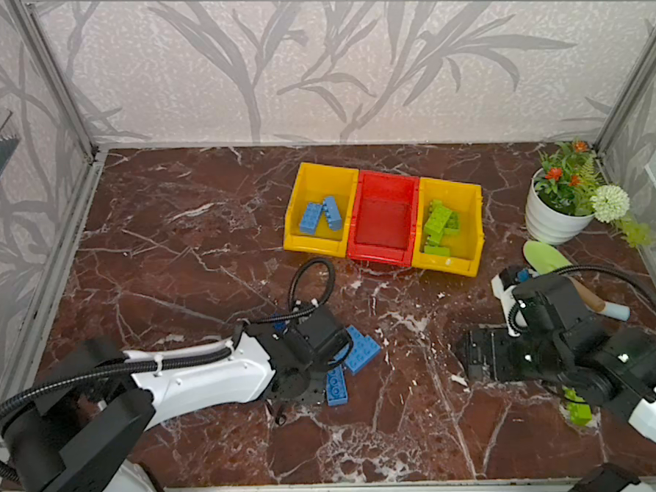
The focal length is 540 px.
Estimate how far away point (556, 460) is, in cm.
81.7
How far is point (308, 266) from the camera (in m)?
0.82
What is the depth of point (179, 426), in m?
0.85
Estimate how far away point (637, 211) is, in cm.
116.2
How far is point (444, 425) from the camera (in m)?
0.85
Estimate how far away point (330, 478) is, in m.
0.80
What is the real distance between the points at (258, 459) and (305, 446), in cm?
7.4
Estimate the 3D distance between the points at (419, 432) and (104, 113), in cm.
90.9
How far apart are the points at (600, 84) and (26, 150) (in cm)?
117.9
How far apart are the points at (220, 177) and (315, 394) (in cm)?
55.7
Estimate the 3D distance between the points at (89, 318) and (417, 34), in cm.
81.2
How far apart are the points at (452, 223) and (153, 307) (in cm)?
58.5
